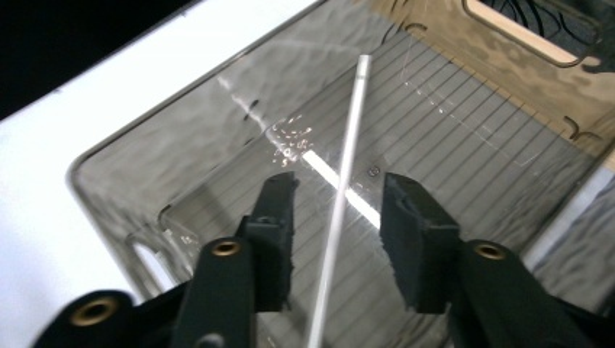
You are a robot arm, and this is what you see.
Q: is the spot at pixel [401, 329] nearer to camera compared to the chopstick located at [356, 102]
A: yep
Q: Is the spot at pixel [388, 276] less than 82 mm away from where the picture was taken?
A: nope
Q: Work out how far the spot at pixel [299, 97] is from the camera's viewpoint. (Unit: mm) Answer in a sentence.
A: The range from the camera to the spot at pixel [299, 97] is 228 mm.
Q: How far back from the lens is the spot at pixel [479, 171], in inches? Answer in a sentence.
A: The estimated depth of the spot at pixel [479, 171] from the camera is 8.1 in.
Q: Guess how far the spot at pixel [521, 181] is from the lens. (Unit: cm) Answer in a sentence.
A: The spot at pixel [521, 181] sits 20.0 cm from the camera.
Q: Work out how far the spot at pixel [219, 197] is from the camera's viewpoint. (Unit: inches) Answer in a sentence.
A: The camera sees the spot at pixel [219, 197] at a depth of 8.4 in.
